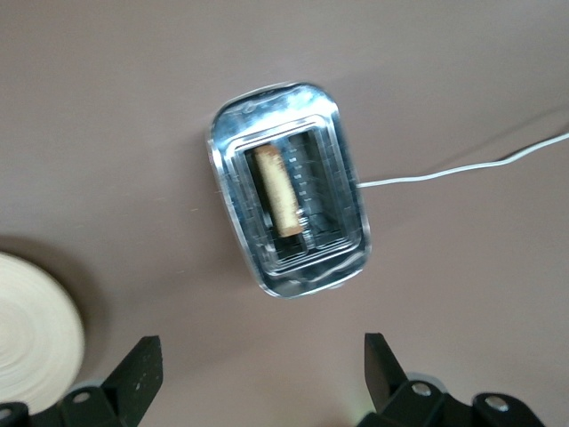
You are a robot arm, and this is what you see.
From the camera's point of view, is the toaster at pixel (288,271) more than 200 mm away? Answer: Yes.
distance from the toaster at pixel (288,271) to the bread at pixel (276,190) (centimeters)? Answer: 10 cm.
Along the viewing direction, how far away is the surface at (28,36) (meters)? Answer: 0.48 m.
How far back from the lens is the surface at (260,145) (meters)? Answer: 0.38 m.
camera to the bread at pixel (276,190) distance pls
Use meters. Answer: 0.38 m.
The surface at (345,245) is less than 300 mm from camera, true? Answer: No.
